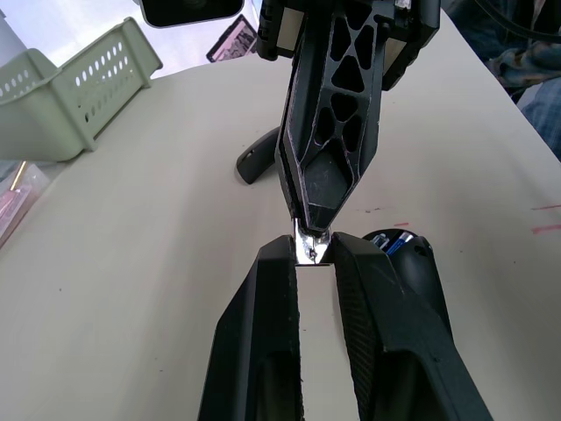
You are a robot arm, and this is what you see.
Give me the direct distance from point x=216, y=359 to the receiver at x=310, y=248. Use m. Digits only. 0.047
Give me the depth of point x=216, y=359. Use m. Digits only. 0.061
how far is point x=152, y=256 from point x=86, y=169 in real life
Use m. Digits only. 0.256
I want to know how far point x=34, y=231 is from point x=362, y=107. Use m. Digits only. 0.462
